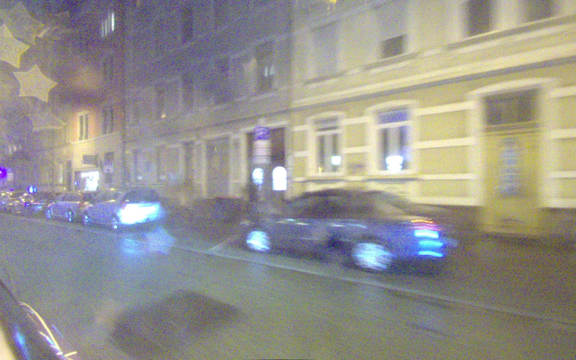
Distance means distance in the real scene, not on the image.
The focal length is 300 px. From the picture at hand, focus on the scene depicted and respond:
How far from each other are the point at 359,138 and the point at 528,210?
192 inches

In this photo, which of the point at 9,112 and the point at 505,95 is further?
the point at 9,112

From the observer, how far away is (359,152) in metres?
10.0

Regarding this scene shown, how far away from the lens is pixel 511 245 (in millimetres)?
7245

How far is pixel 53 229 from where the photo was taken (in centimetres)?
1220

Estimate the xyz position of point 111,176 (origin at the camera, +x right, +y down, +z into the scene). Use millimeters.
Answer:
(-11171, -137, 19456)

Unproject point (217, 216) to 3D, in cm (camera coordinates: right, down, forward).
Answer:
(-311, 173, 1414)

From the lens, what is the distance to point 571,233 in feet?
22.3

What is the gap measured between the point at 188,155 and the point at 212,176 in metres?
2.20

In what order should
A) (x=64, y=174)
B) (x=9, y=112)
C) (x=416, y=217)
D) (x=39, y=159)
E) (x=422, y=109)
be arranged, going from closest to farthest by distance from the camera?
1. (x=416, y=217)
2. (x=422, y=109)
3. (x=64, y=174)
4. (x=39, y=159)
5. (x=9, y=112)

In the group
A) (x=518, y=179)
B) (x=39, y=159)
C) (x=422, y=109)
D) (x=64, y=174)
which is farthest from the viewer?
(x=39, y=159)

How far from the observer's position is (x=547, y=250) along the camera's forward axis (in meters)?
6.80

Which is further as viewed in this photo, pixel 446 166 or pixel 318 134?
pixel 318 134

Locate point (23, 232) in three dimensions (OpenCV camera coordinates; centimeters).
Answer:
(-973, 195, 1119)

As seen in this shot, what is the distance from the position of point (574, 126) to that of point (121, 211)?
1321 cm

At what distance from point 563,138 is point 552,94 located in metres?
1.04

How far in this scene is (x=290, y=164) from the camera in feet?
37.9

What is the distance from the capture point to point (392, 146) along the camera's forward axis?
379 inches

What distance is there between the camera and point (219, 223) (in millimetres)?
12843

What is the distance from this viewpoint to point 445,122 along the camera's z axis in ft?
27.9

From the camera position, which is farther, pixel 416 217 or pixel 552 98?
pixel 552 98

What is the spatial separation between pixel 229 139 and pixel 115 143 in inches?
432

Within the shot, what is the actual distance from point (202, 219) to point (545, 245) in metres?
12.7
